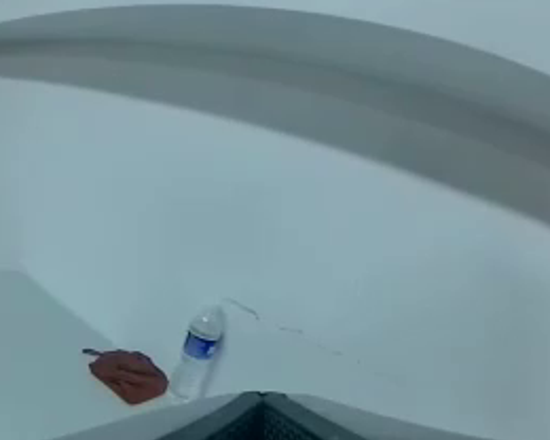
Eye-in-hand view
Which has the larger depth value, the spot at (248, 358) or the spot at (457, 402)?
The spot at (248, 358)
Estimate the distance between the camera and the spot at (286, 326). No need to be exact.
54 centimetres
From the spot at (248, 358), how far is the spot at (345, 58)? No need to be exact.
55 centimetres
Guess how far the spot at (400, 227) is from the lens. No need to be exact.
49 centimetres
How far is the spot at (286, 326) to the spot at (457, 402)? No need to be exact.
32 centimetres
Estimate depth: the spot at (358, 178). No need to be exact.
51 centimetres
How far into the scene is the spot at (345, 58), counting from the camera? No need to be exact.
48 centimetres
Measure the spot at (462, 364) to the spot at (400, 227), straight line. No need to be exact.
24 centimetres
